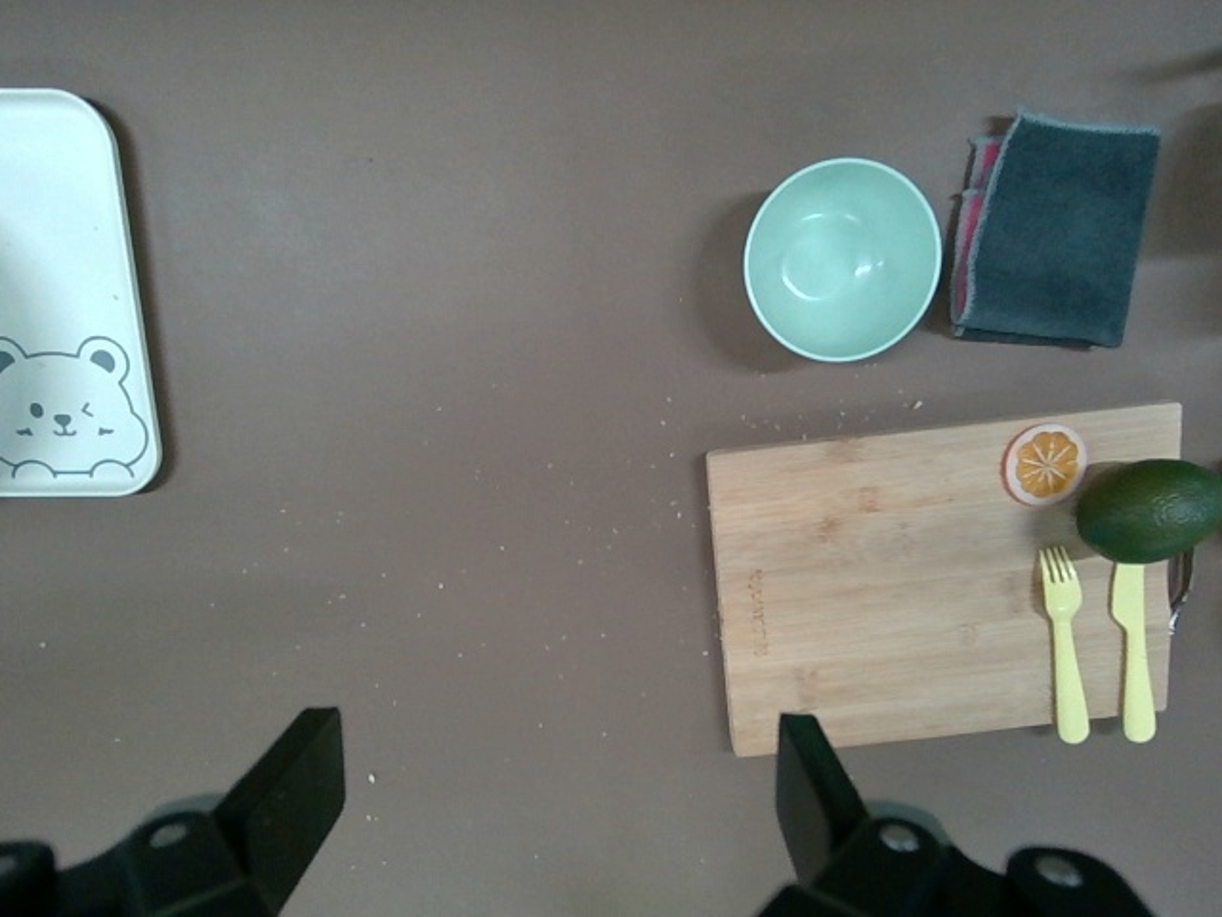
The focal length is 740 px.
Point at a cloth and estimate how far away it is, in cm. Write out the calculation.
Position in the image: (1056, 230)
Edges: (1036, 343), (1063, 121)
Apparent size = sqrt((1063 - 1036)**2 + (343 - 121)**2) = 224 px
True size ~ 14.0 cm
Distance = focal length * true size / apparent size = 740 * 14.0 / 224 = 46.2 cm
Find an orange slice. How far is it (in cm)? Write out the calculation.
Position in the image: (1045, 463)
Edges: (1001, 464), (1087, 464)
Apparent size = 1087 - 1001 = 86 px
True size ~ 6.0 cm
Distance = focal length * true size / apparent size = 740 * 6.0 / 86 = 51.6 cm
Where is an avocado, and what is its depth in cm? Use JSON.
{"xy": [1148, 511], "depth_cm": 45.9}
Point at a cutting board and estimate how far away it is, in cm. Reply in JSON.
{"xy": [879, 574], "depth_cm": 52.7}
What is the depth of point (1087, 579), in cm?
52.7
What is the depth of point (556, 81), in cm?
47.3
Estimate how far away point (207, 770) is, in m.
0.580
